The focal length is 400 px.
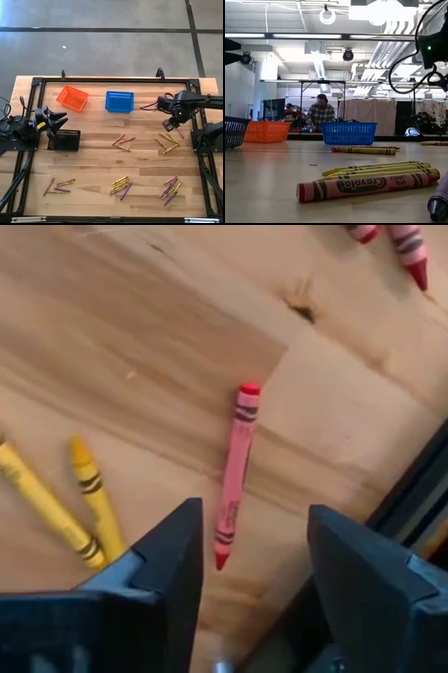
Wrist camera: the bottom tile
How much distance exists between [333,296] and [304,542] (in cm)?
11.8

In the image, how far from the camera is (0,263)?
130 mm

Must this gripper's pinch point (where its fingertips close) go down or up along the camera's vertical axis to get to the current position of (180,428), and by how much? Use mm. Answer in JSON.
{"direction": "up", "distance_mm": 27}

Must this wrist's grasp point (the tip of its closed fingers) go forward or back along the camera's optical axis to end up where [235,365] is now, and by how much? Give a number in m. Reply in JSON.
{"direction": "forward", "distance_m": 0.050}

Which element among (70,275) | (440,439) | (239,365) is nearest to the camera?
(70,275)

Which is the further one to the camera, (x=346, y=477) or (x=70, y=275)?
(x=346, y=477)

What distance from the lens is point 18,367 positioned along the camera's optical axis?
145 mm

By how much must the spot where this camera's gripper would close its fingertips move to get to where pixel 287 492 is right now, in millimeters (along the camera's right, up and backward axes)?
(18, -2, -81)

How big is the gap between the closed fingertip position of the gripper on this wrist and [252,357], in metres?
0.074

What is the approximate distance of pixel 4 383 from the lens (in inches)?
5.74

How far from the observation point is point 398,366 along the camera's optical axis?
6.77 inches

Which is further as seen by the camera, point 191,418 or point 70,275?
point 191,418

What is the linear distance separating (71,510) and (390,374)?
0.149 m

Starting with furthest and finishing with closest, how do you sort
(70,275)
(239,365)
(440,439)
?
(440,439)
(239,365)
(70,275)

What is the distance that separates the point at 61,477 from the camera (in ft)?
0.543

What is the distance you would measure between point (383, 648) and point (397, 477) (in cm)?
14.4

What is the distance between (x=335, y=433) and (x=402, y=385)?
0.036 m

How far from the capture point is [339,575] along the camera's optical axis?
0.085 meters

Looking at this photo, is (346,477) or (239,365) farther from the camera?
(346,477)

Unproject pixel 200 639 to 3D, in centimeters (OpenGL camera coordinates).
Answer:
(-1.3, -10.5, -22.1)

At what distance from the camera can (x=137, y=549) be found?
74 millimetres

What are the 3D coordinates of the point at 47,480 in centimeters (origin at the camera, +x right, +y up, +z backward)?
(-7.2, -1.3, -16.5)

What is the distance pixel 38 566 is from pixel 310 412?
139 mm

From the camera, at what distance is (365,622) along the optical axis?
74 mm

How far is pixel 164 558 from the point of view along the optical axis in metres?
0.071

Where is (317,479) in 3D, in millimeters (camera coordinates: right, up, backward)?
(44, -14, -189)

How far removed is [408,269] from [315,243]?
38mm
